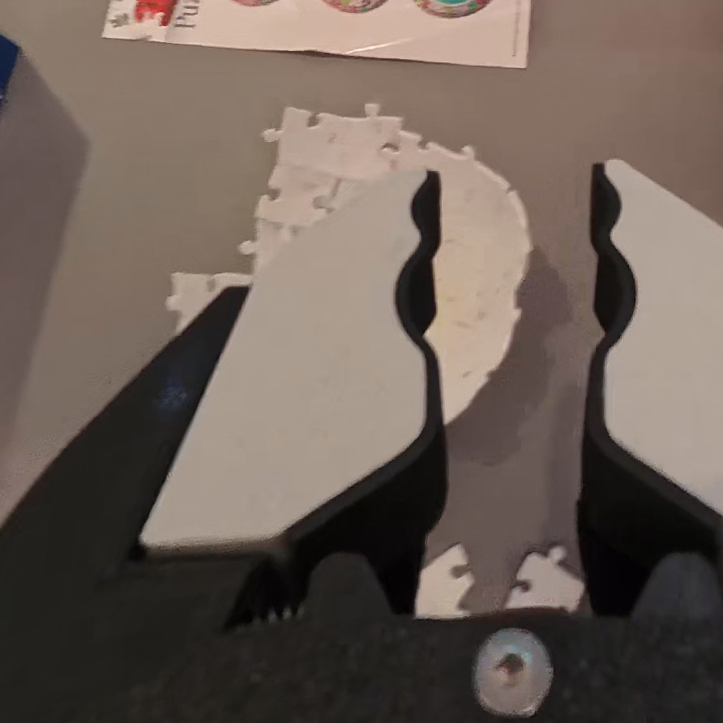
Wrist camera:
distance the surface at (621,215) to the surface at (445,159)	16.7 cm
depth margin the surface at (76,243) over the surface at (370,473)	26.6 cm
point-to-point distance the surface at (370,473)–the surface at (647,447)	2.9 cm
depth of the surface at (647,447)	6.8 cm
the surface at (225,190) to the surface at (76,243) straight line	7.1 cm
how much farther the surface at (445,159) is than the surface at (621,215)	15.6 cm
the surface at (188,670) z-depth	6.0 cm
